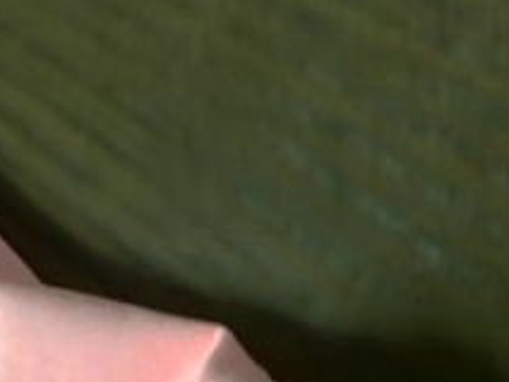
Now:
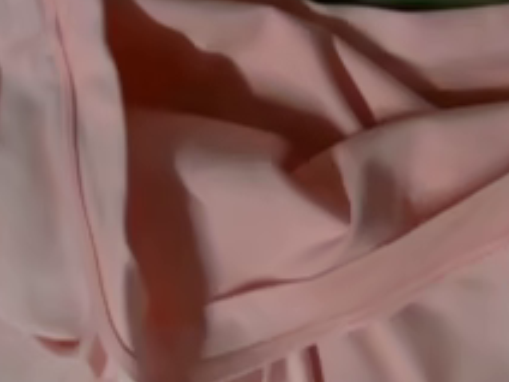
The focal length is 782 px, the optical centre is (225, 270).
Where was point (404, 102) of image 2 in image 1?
out of view
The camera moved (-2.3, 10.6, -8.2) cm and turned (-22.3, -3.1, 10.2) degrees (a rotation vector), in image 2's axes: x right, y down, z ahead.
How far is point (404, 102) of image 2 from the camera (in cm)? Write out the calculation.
In image 1: out of view, so can't triangulate
Depth ~ 21.3 cm
